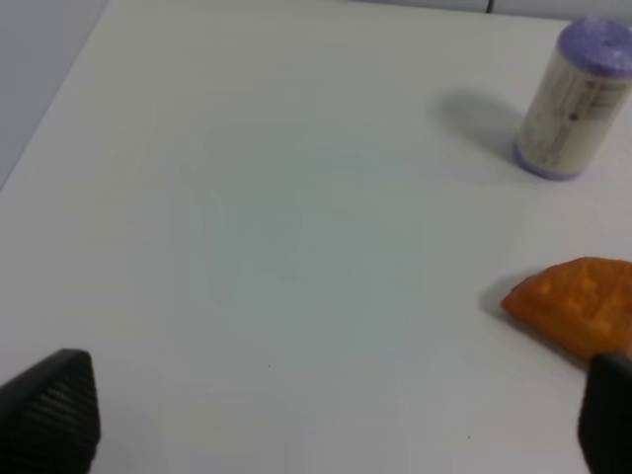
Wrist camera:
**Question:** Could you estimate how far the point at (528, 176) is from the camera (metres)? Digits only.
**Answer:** 0.516

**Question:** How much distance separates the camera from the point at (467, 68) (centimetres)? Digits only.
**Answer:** 60.9

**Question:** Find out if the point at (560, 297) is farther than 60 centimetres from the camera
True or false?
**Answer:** false

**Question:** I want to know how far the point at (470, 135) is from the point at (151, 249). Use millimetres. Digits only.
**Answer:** 298

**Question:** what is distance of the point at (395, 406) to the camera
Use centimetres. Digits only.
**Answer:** 38.4

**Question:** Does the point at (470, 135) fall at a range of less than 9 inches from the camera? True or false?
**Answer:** false

